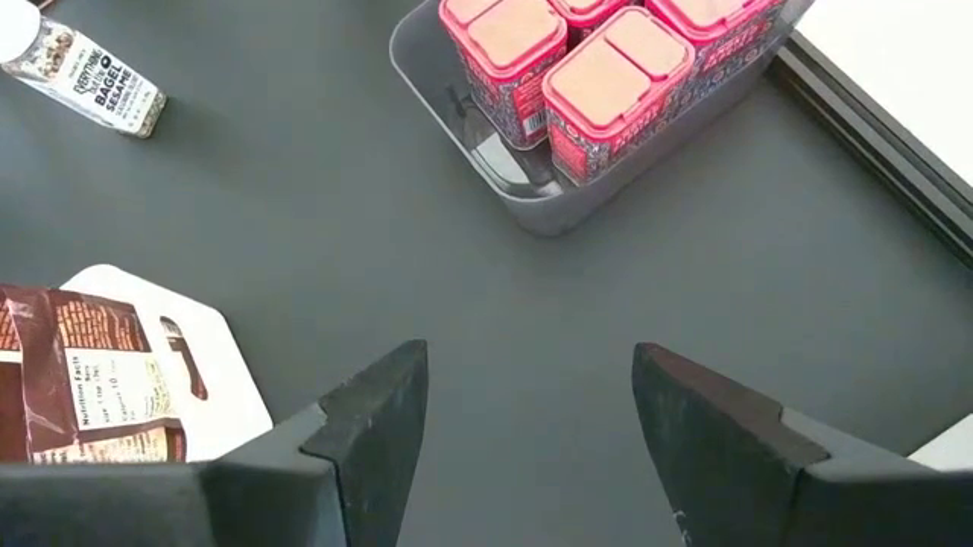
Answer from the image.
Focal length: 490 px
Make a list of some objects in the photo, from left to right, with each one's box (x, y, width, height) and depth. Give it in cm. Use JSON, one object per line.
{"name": "brown snack bag", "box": [0, 286, 185, 177], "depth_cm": 22.6}
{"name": "bagel seasoning bottle", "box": [0, 0, 167, 138], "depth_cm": 32.2}
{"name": "white cutting board", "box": [62, 264, 212, 198], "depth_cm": 28.5}
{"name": "gray plastic bin", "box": [389, 0, 424, 236], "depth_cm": 31.8}
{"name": "red spice container", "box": [439, 0, 128, 149], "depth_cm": 24.7}
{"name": "red spice container", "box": [543, 8, 152, 176], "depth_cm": 22.9}
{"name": "red spice container", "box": [646, 0, 138, 106], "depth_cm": 23.1}

